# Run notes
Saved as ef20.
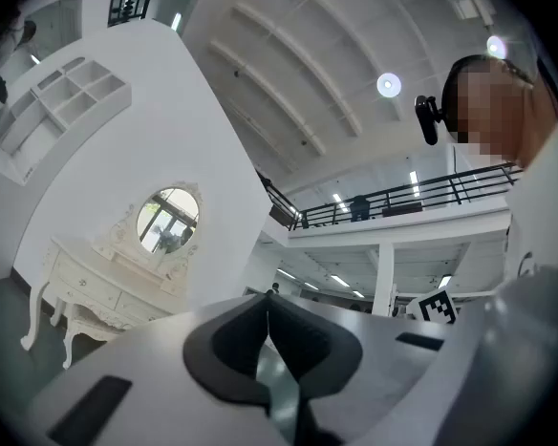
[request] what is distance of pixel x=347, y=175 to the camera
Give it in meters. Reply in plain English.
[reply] The distance from the camera to pixel x=347, y=175 comes out to 4.78 m.
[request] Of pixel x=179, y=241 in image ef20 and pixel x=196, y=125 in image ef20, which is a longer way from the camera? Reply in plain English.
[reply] Measured from the camera, the farther of pixel x=179, y=241 in image ef20 and pixel x=196, y=125 in image ef20 is pixel x=196, y=125 in image ef20.
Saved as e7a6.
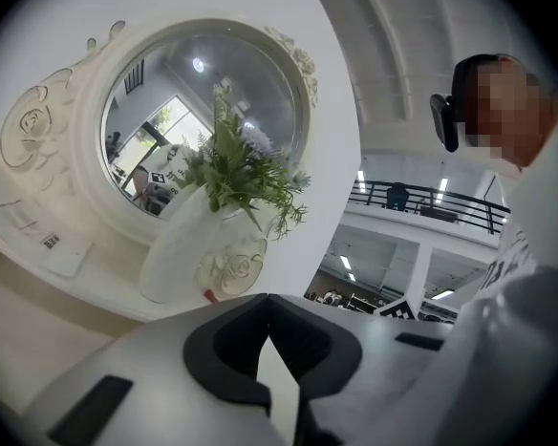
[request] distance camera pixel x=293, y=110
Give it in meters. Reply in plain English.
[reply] The distance from the camera to pixel x=293, y=110 is 0.42 m.
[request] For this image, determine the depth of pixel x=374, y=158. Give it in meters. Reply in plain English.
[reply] The depth at pixel x=374, y=158 is 4.07 m.
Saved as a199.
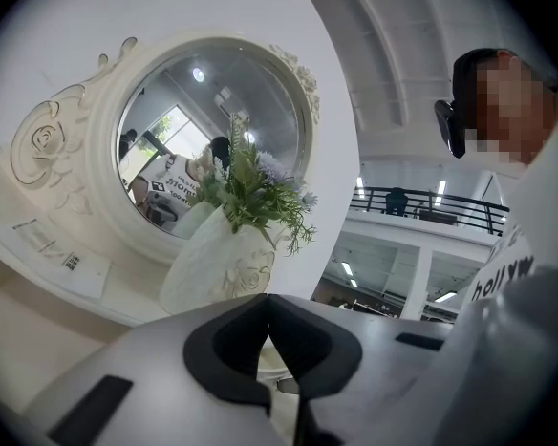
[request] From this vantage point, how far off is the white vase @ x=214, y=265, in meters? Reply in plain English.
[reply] From the lens, the white vase @ x=214, y=265 is about 0.21 m away.
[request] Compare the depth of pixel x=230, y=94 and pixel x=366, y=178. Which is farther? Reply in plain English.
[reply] Of pixel x=230, y=94 and pixel x=366, y=178, the one sitting further away is pixel x=366, y=178.
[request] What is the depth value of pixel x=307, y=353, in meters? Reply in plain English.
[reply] The distance from the camera to pixel x=307, y=353 is 0.07 m.
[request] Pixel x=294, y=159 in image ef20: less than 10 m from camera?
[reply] Yep.
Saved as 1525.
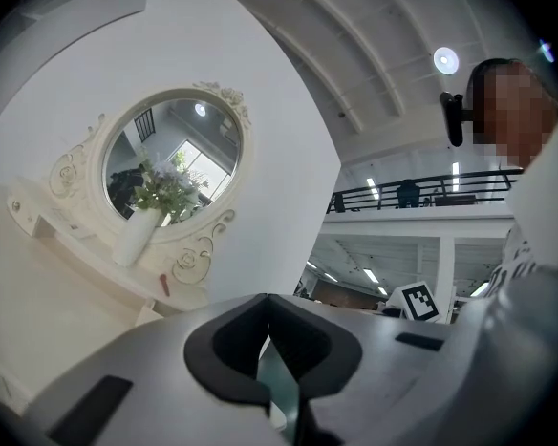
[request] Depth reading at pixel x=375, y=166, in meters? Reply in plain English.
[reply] The estimated depth of pixel x=375, y=166 from the camera is 4.18 m.
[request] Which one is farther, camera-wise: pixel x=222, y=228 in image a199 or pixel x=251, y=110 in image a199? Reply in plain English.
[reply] Between pixel x=222, y=228 in image a199 and pixel x=251, y=110 in image a199, the greater distance from the camera belongs to pixel x=251, y=110 in image a199.
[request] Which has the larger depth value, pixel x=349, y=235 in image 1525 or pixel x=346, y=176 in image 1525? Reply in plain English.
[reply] Of pixel x=349, y=235 in image 1525 and pixel x=346, y=176 in image 1525, the more remote from the camera is pixel x=346, y=176 in image 1525.
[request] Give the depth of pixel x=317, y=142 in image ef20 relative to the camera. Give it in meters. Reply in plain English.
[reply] Along the camera's viewing axis, pixel x=317, y=142 in image ef20 is 4.76 m out.
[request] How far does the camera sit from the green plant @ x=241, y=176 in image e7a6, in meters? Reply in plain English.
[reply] From where the picture was taken, the green plant @ x=241, y=176 in image e7a6 is about 0.20 m away.
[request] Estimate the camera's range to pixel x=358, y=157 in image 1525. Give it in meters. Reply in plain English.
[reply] The camera sees pixel x=358, y=157 in image 1525 at a depth of 3.93 m.
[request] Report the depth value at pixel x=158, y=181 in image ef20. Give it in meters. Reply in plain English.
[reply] Seen from the camera, pixel x=158, y=181 in image ef20 lies at a depth of 0.92 m.
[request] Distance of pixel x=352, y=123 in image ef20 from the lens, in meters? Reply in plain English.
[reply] As far as I can tell, pixel x=352, y=123 in image ef20 is 3.94 m from the camera.
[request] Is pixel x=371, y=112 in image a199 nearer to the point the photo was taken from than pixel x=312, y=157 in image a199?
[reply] Nope.
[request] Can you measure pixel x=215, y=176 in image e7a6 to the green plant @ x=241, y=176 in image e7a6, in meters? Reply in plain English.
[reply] The distance separating pixel x=215, y=176 in image e7a6 and the green plant @ x=241, y=176 in image e7a6 is roughly 0.04 m.
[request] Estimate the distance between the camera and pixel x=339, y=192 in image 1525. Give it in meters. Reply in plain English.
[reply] Pixel x=339, y=192 in image 1525 appears at a camera distance of 3.72 m.
